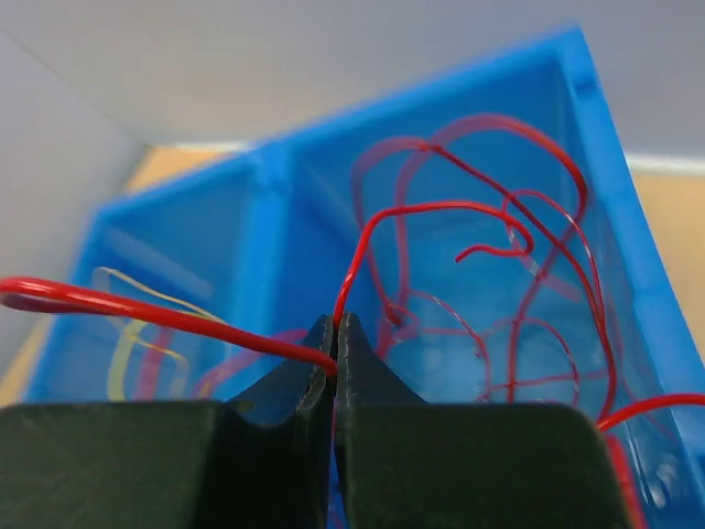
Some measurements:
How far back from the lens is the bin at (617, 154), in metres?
0.164 metres
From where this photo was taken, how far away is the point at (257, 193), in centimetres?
22.8 centimetres
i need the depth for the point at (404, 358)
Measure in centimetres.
27.0 centimetres
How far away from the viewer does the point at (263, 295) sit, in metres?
0.194 metres
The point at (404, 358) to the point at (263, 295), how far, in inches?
4.5 inches
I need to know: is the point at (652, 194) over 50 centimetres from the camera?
No
